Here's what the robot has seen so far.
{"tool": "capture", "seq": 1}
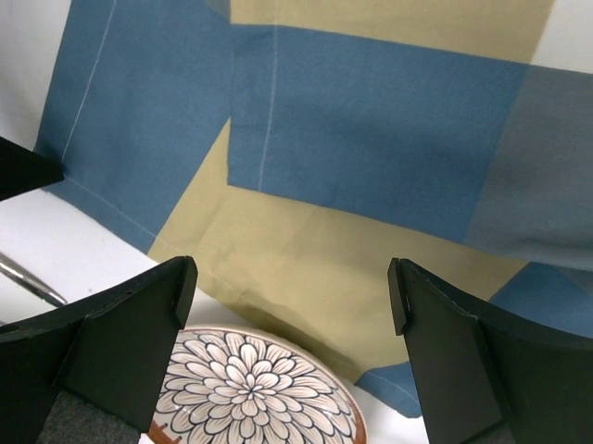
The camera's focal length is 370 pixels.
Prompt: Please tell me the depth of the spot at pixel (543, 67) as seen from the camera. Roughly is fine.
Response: The spot at pixel (543, 67) sits 7 in from the camera.

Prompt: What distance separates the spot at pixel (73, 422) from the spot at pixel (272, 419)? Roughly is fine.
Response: The segment joining the spot at pixel (73, 422) and the spot at pixel (272, 419) has a length of 12 in.

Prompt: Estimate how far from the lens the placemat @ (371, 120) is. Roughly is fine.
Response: The range from the camera to the placemat @ (371, 120) is 8 in.

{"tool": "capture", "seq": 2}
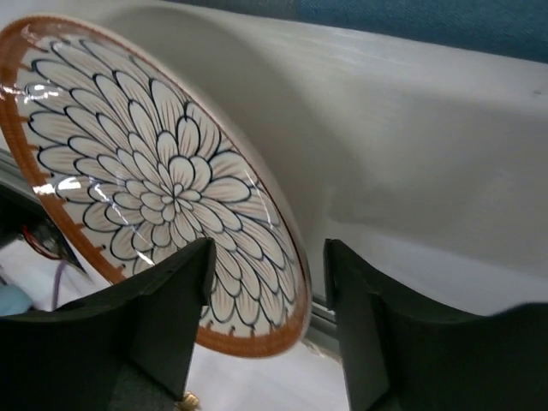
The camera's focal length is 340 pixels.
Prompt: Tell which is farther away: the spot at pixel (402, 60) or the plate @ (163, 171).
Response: Between the spot at pixel (402, 60) and the plate @ (163, 171), the one lying at greater depth is the plate @ (163, 171).

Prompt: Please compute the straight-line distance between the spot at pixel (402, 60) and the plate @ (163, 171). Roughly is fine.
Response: The actual distance between the spot at pixel (402, 60) and the plate @ (163, 171) is close to 5 in.

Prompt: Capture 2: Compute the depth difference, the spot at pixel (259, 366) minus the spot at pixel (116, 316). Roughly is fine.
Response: Subtracting the depth of the spot at pixel (116, 316) from that of the spot at pixel (259, 366) gives 9 in.

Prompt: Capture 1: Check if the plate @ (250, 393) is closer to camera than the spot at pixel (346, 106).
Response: No.

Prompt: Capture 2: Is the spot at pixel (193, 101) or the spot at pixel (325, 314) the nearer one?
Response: Of the spot at pixel (193, 101) and the spot at pixel (325, 314), nearest the camera position is the spot at pixel (193, 101).

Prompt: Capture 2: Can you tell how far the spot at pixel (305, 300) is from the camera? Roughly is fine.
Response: The spot at pixel (305, 300) sits 6 in from the camera.

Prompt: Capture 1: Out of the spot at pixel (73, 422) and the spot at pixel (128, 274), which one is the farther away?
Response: Of the spot at pixel (73, 422) and the spot at pixel (128, 274), the more remote from the camera is the spot at pixel (128, 274).

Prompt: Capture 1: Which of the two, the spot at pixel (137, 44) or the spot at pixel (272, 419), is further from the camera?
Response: Between the spot at pixel (137, 44) and the spot at pixel (272, 419), the more distant from the lens is the spot at pixel (272, 419).

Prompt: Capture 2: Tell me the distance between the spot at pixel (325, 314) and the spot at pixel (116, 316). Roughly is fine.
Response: A string stretched from the spot at pixel (325, 314) to the spot at pixel (116, 316) would measure 6 in.

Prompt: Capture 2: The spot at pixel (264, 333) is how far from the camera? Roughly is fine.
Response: The distance between the lens and the spot at pixel (264, 333) is 8 in.

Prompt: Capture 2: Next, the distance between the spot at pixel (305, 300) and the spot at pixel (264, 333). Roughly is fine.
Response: In the real scene, the spot at pixel (305, 300) and the spot at pixel (264, 333) are separated by 3 in, point to point.

